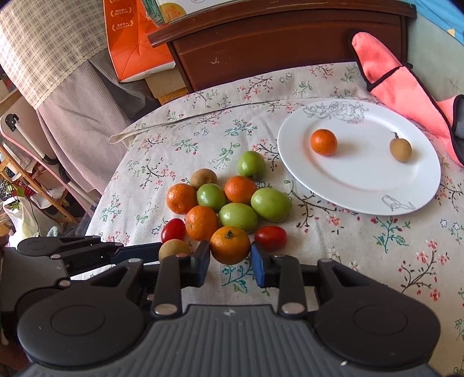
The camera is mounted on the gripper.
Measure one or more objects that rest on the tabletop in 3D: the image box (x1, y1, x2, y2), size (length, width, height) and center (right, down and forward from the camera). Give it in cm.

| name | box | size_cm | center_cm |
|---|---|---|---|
| green fruit | [251, 187, 292, 222] | [3.2, 2.4, 2.4] | [3.5, 1.8, 18.7] |

